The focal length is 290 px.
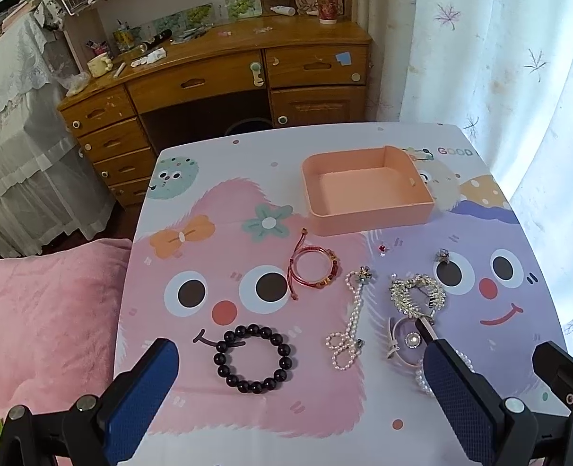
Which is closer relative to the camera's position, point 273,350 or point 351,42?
point 273,350

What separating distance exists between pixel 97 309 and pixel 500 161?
89.8 cm

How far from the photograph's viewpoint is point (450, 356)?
0.085m

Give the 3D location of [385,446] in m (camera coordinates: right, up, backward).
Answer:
(0.109, -0.234, -0.245)

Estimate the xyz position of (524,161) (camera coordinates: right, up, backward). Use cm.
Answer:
(39.1, 13.1, -35.5)

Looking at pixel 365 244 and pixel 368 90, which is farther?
pixel 368 90

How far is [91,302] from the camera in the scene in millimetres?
548

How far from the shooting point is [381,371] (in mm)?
297

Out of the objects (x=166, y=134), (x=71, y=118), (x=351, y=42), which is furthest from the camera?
(x=166, y=134)

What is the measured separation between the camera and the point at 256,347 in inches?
13.00

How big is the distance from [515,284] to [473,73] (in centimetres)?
42.7

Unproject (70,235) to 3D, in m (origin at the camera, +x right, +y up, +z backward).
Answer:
(-1.206, 0.015, -1.298)

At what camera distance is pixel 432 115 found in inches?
23.80

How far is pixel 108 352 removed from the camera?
0.513 meters

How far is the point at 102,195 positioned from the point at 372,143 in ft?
4.289

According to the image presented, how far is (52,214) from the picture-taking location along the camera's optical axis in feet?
3.823

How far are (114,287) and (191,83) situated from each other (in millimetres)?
691

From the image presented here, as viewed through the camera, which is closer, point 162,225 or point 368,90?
point 162,225

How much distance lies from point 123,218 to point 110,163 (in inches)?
13.40

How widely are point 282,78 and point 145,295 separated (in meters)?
0.799

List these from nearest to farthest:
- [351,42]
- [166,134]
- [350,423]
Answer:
[350,423]
[351,42]
[166,134]

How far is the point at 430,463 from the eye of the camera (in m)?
0.222

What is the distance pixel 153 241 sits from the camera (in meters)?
0.441
